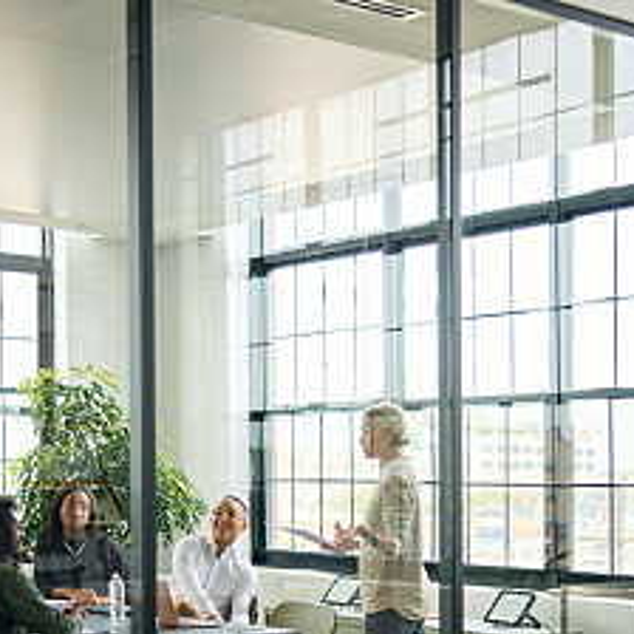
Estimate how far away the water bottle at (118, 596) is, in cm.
443.0
